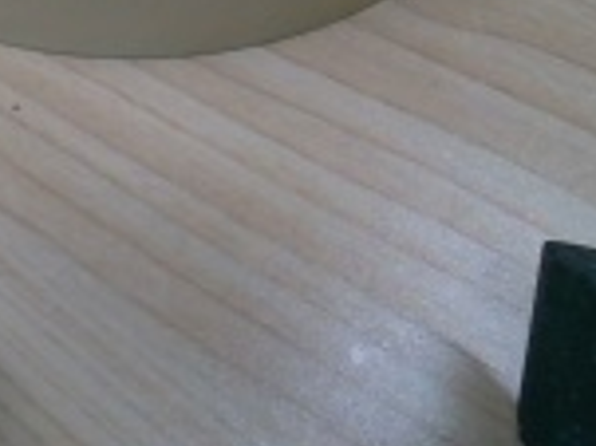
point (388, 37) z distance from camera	13.8 cm
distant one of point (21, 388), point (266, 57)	point (266, 57)
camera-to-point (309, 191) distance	12.1 cm
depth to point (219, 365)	10.6 cm
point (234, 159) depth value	12.2 cm
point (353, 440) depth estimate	10.5 cm
